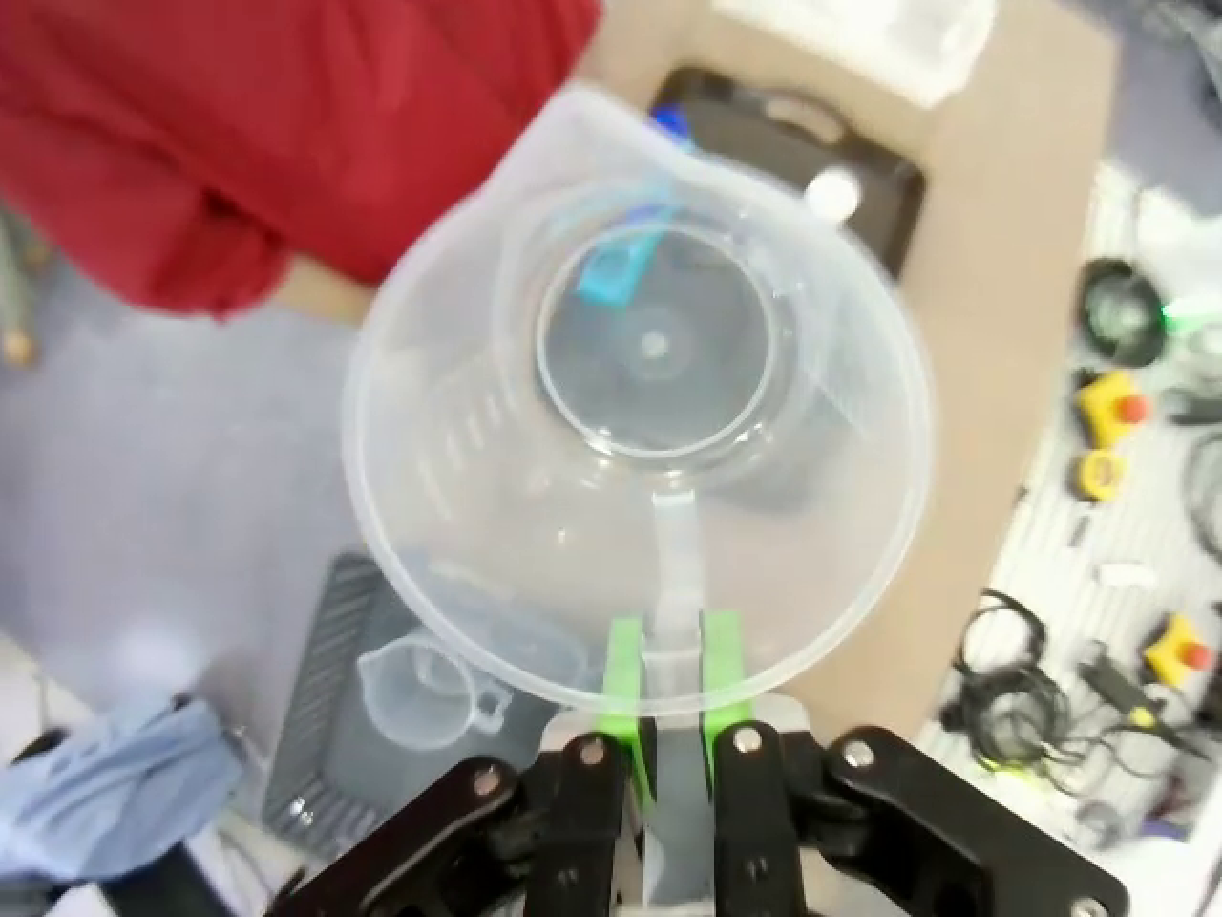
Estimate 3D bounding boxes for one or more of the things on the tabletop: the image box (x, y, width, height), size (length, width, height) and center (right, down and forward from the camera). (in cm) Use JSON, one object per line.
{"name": "clear plastic container", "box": [357, 629, 155, 122], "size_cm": [11.1, 10.1, 11.8], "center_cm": [-15.2, 19.4, 59.2]}

